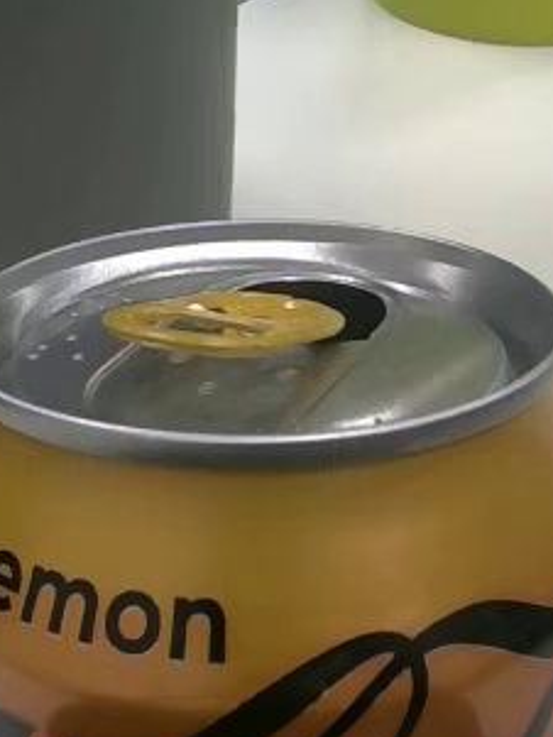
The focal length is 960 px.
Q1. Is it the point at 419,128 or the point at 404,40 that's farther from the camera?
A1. The point at 404,40

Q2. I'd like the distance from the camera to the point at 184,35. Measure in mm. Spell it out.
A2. Two hundred thirty-seven millimetres

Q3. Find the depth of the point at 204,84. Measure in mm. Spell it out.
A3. Two hundred fifty-six millimetres

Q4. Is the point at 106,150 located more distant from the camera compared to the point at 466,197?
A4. No

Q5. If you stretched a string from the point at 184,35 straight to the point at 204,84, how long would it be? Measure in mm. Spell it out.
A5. Twenty-one millimetres

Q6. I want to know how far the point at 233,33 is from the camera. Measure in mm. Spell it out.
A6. Two hundred seventy millimetres

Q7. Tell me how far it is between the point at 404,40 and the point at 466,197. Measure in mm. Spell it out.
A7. One hundred forty-four millimetres

